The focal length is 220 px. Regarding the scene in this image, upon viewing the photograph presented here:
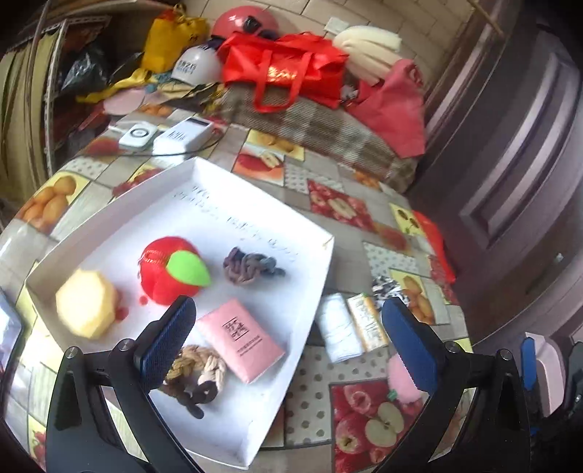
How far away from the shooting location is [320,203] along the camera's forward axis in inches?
17.34

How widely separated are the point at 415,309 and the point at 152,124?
67.6cm

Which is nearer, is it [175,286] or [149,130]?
[175,286]

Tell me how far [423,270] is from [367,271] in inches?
7.36

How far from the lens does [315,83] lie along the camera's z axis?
550 mm

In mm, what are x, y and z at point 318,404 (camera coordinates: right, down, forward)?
(31, 174, 187)

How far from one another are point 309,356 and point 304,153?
510mm

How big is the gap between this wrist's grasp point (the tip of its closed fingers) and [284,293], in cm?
14.1

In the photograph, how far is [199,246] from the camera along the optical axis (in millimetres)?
261

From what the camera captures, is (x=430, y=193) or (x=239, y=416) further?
(x=430, y=193)

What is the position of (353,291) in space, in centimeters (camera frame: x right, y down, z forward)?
(9.9, 8.1, 32.2)

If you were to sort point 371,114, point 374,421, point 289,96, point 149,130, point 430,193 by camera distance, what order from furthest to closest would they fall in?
point 430,193 > point 371,114 > point 289,96 > point 149,130 > point 374,421

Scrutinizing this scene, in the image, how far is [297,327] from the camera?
229 millimetres

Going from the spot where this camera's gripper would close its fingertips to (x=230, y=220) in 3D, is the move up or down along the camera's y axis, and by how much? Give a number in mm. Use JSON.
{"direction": "up", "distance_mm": 60}

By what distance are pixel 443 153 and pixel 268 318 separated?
84.4cm

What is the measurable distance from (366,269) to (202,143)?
39.8 cm

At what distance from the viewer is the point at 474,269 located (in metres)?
0.59

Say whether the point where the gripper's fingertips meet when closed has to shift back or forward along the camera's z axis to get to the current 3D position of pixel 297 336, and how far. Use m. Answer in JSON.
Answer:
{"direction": "forward", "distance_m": 0.081}

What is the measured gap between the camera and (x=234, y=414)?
0.15 m

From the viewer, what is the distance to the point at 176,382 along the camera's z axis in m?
0.14

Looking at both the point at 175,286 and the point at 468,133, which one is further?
the point at 468,133

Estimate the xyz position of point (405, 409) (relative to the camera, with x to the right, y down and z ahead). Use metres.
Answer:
(0.158, 0.232, 0.206)

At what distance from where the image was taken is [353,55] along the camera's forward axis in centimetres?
55.2

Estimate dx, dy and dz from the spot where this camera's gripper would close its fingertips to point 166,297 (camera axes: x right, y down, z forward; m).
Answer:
(-0.108, 0.018, 0.043)

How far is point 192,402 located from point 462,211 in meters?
0.99

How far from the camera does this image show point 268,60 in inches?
19.88

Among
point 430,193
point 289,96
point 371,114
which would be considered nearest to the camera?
point 289,96
